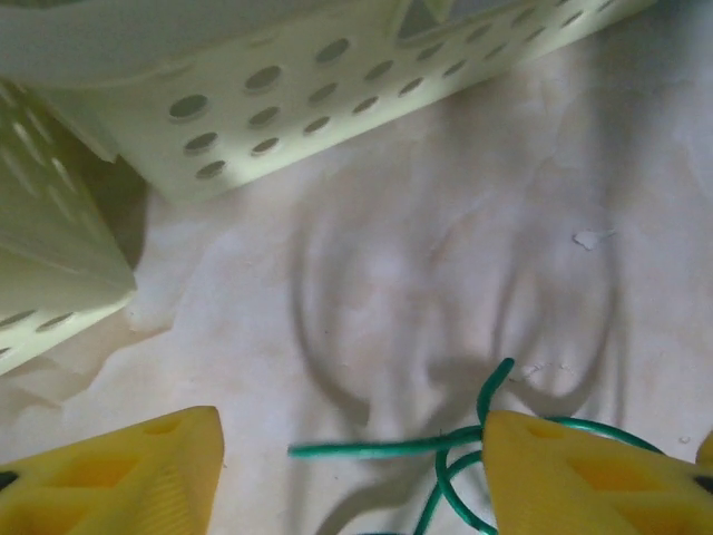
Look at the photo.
Taking pixel (x=101, y=204) as the reference, how far behind it is pixel (x=554, y=172) in depth? No need to be exact.
2 centimeters.

depth check: pixel (x=652, y=236) vs pixel (x=267, y=519), which is farther
My answer is pixel (x=652, y=236).

How far from pixel (x=652, y=236) is pixel (x=660, y=59)? No need to be exact.
About 7 centimeters, straight-line.

